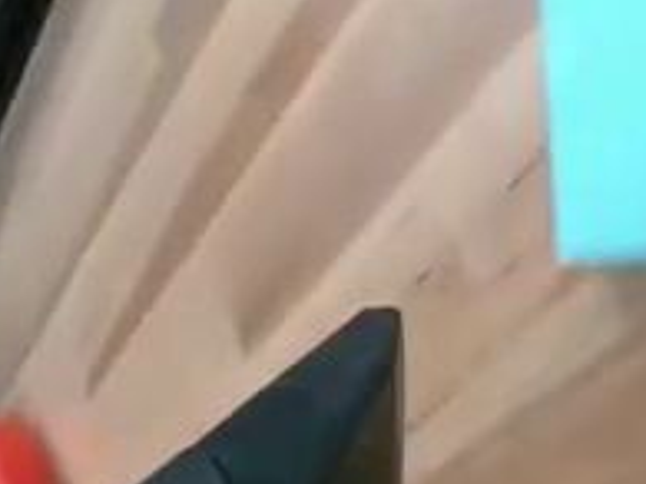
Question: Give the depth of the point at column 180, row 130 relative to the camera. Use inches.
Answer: It's roughly 13.1 inches from the lens.

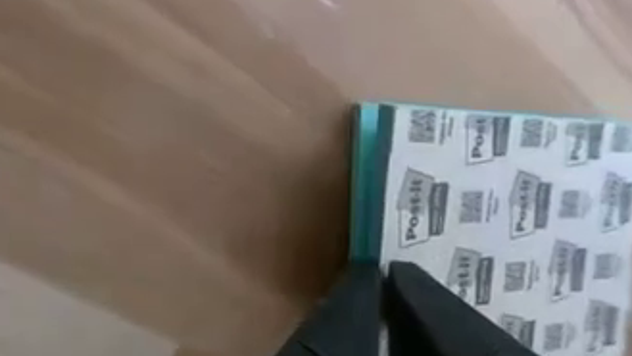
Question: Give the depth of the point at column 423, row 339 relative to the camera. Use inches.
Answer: It's roughly 3.0 inches from the lens.

